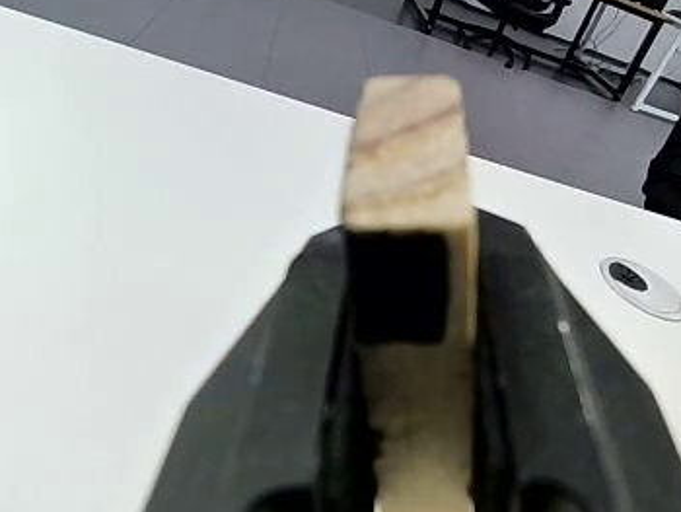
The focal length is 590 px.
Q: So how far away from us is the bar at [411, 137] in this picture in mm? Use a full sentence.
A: Seen from the camera, the bar at [411, 137] lies at a depth of 71 millimetres.
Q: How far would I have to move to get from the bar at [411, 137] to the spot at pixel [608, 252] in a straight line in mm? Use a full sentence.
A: The vector from the bar at [411, 137] to the spot at pixel [608, 252] has a length of 430 millimetres.
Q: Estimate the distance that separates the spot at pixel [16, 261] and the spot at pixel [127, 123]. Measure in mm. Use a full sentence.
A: The Euclidean distance from the spot at pixel [16, 261] to the spot at pixel [127, 123] measures 138 millimetres.
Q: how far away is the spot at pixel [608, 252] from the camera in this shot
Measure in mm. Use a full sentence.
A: The depth at the spot at pixel [608, 252] is 451 millimetres.
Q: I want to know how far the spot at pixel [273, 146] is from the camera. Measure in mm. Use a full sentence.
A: The z-distance from the camera to the spot at pixel [273, 146] is 409 millimetres.
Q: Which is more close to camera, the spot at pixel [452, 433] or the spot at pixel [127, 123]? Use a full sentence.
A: Comparing the spot at pixel [452, 433] with the spot at pixel [127, 123], the nearer to the camera is the spot at pixel [452, 433].
